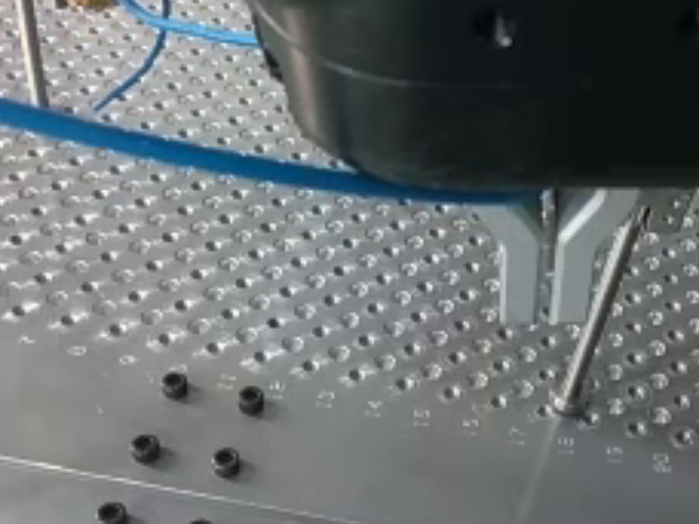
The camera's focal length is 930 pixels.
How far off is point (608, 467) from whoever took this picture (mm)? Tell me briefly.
Looks like 369 millimeters.
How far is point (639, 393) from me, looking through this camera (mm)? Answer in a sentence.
The camera is 398 millimeters from point (639, 393).
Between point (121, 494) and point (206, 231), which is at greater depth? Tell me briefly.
point (206, 231)
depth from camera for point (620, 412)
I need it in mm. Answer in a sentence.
I'd say 390 millimeters.
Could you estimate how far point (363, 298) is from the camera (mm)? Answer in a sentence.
That's 429 millimeters.
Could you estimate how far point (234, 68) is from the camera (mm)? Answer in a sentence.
The camera is 558 millimeters from point (234, 68).
